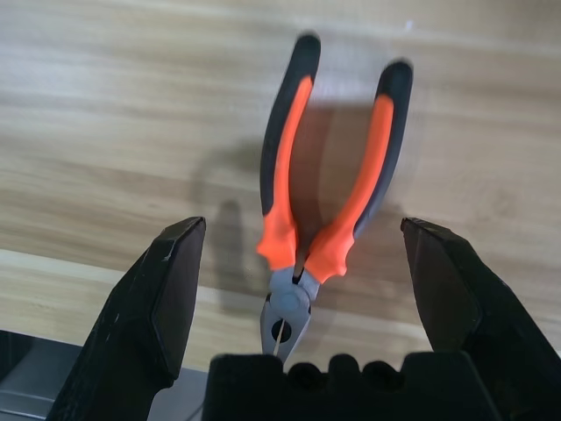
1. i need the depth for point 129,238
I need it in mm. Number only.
186
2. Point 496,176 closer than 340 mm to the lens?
Yes
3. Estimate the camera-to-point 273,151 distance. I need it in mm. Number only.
155
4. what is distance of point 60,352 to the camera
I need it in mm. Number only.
325
